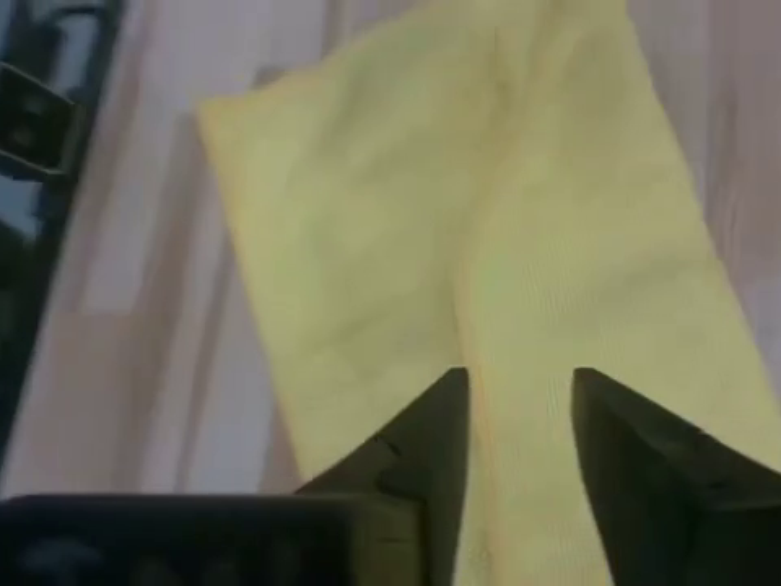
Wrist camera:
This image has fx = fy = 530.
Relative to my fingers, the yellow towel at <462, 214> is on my left.
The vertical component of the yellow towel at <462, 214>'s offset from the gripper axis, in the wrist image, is 0.8 centimetres up.
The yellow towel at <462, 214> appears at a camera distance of 23.1 centimetres.
